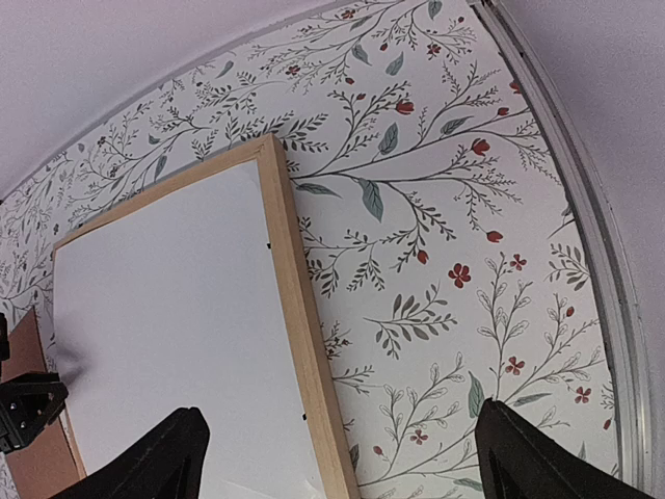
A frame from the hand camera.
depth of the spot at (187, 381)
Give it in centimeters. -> ~27.8 centimeters.
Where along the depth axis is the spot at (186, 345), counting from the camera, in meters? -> ~0.283 meters.
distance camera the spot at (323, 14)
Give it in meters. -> ~0.340 meters.
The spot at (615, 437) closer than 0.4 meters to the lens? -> Yes.
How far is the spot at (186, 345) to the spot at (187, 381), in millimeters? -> ~32 millimeters.
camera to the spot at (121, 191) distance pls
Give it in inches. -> ~14.7 inches.
